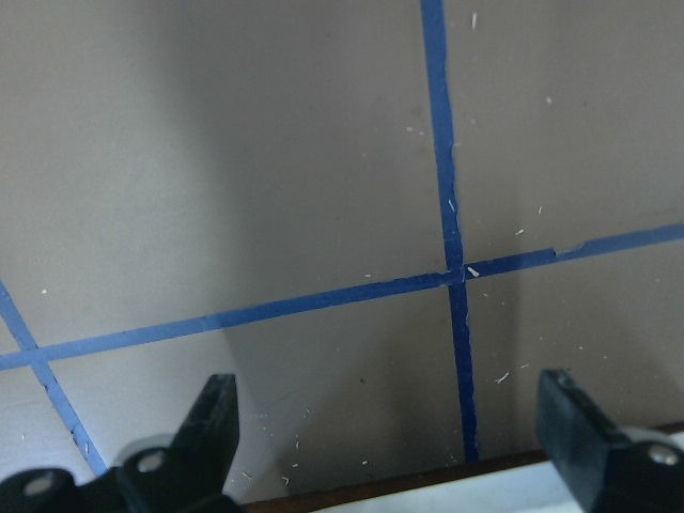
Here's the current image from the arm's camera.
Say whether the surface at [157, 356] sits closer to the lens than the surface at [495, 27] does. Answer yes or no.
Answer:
no
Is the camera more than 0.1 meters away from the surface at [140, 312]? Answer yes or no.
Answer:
yes
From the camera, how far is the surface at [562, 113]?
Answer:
approximately 0.236 meters
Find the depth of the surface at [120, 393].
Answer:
approximately 0.291 meters
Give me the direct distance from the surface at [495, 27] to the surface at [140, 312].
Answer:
approximately 0.225 meters
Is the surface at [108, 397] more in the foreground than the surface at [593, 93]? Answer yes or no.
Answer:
no
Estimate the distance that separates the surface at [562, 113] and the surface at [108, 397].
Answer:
approximately 0.290 meters
